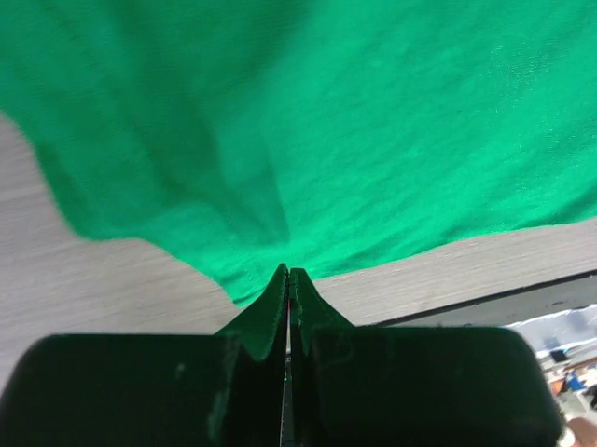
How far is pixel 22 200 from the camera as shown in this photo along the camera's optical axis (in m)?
0.109

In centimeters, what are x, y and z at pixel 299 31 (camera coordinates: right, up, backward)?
(0.0, 4.2, -7.8)

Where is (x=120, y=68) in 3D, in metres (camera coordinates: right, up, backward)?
(-0.037, 0.033, -0.076)

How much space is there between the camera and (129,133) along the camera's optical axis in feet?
0.294

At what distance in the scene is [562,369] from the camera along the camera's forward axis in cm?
90.8

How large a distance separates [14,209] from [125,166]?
0.150 feet

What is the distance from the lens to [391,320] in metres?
0.313

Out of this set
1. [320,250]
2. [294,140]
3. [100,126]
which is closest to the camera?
[100,126]

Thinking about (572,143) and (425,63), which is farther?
(572,143)

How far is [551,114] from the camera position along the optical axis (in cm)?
12.1

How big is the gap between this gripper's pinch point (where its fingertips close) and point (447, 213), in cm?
7.4

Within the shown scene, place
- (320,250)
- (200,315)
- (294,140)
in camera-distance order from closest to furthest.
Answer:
(294,140) → (320,250) → (200,315)

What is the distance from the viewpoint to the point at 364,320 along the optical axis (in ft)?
0.974

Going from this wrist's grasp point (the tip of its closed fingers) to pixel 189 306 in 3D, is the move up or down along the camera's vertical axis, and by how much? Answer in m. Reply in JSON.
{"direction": "down", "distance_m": 0.026}

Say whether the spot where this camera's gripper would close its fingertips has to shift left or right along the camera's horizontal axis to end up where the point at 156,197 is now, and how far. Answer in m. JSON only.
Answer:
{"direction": "left", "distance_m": 0.039}

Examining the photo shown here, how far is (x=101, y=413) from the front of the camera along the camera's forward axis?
0.029 meters

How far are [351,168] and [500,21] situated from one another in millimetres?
57

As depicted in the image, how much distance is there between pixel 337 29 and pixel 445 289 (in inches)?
9.18

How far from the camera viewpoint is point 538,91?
0.364ft

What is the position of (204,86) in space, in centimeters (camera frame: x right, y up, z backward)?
(-2.2, 3.3, -8.5)

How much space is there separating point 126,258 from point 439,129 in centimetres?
12.7

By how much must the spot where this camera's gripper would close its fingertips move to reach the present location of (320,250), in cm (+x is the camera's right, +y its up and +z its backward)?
(1.3, 0.7, -2.0)

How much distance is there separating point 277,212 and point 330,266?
0.182ft

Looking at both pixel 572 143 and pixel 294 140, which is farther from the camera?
pixel 572 143

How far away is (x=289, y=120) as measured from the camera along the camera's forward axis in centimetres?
10.1

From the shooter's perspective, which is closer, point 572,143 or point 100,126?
point 100,126
